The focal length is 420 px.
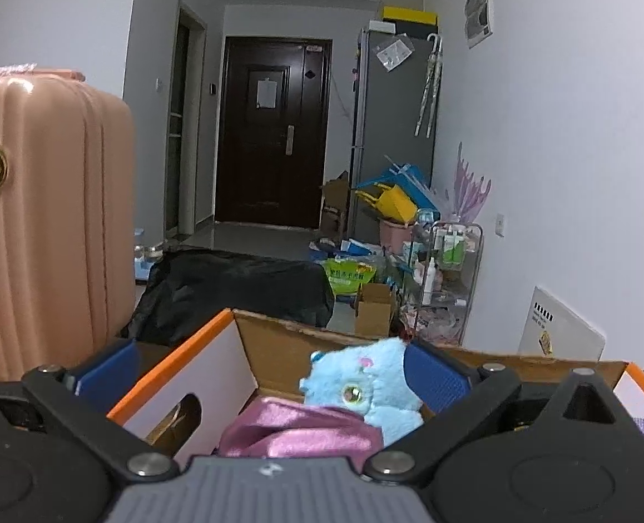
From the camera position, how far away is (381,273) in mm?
2495

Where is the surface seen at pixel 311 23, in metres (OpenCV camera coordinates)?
(-0.058, -2.567, 3.986)

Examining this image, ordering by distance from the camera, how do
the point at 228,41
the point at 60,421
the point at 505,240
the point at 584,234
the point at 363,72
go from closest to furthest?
the point at 60,421 < the point at 584,234 < the point at 505,240 < the point at 363,72 < the point at 228,41

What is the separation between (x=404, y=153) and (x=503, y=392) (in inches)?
109.65

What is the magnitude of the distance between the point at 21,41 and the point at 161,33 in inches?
41.30

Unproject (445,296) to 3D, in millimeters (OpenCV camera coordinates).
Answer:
(573, 164, 1871)

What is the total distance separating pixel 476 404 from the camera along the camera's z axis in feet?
0.272

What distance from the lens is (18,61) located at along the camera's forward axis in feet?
6.641

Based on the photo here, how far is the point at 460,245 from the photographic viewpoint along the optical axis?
172.2 cm

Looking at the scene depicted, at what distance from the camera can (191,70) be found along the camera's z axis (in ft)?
11.492

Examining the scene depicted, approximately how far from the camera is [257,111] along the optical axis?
14.114 feet

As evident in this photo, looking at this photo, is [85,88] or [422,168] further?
[422,168]

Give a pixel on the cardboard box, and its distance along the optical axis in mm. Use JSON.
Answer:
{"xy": [178, 357], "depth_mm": 225}

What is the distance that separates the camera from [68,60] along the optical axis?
2.057m

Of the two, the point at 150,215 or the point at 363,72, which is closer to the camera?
the point at 363,72

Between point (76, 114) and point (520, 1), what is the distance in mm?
1712

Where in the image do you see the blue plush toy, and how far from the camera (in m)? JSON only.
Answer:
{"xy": [361, 389], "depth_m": 0.243}

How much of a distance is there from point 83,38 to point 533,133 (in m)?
2.545

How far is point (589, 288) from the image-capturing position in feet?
3.128
